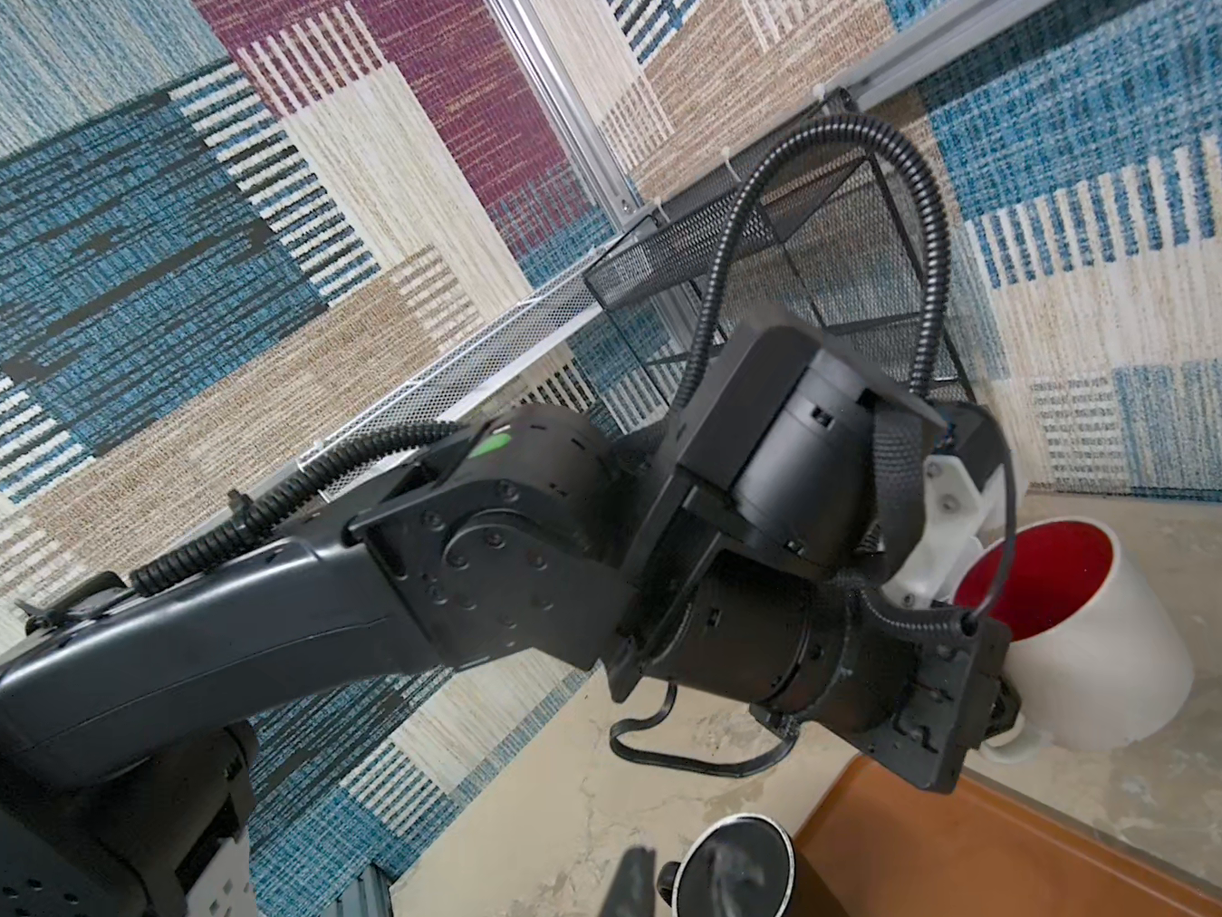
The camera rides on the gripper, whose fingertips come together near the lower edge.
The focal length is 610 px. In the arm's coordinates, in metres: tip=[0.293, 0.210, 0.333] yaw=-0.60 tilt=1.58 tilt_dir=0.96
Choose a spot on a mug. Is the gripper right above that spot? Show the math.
Mug: pixel (1088, 649)
Spot straight below the gripper: below the image
Gap right in the image: about 0.124 m
Gap up in the image: about 0.161 m
Image right, in the arm's axes = (cos(yaw), sin(yaw)) = (cos(-0.60), sin(-0.60)) = (0.825, -0.565)
Image up, in the arm's axes = (-sin(yaw), cos(yaw)) = (0.565, 0.825)
Move = gap right * image right + gap up * image up = 0.124 * (0.825, -0.565) + 0.161 * (0.565, 0.825) = (0.193, 0.063) m
New position = tip + move = (0.293, 0.210) + (0.193, 0.063) = (0.486, 0.273) m
Distance to move = sqrt(0.193^2 + 0.063^2) = 0.203 m
Lined up (within 0.02 m)? 0.203 >= 0.02, so no
